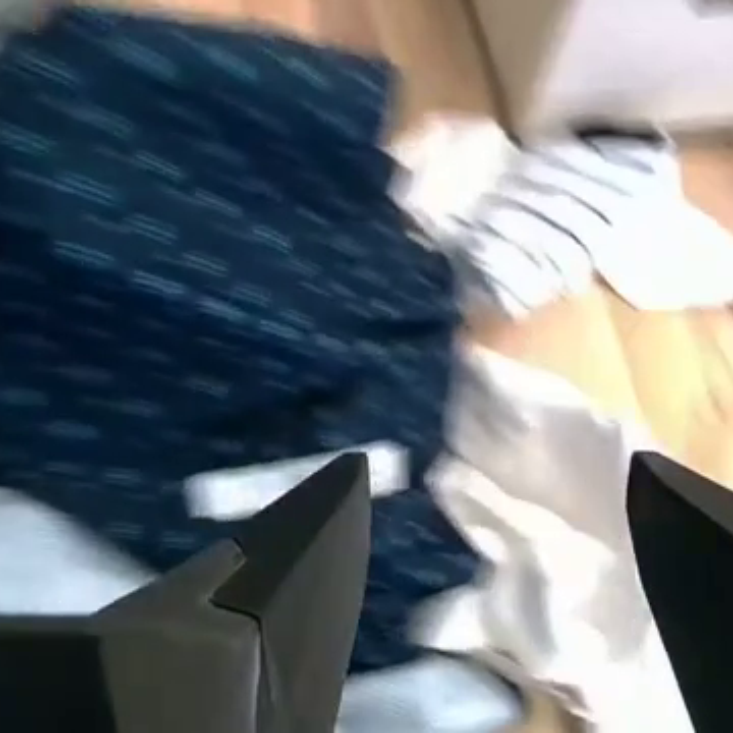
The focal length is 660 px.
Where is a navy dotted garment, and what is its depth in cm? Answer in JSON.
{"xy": [167, 316], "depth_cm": 16.2}
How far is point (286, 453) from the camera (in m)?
0.196
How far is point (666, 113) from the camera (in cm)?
37.7
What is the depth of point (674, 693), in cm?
25.9
